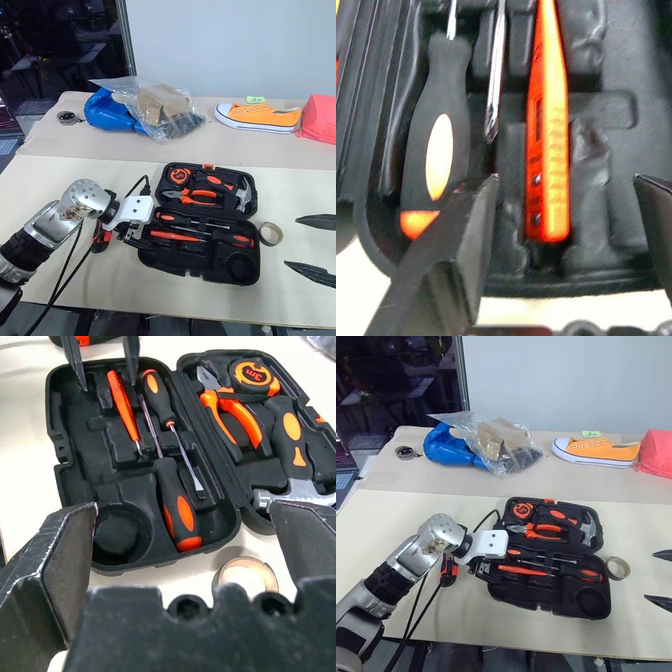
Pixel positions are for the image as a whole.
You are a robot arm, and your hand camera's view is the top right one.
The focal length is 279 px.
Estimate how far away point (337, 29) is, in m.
0.12
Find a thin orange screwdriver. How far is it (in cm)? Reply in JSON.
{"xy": [549, 126], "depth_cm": 10.5}
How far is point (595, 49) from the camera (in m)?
0.12
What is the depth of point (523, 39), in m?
0.12
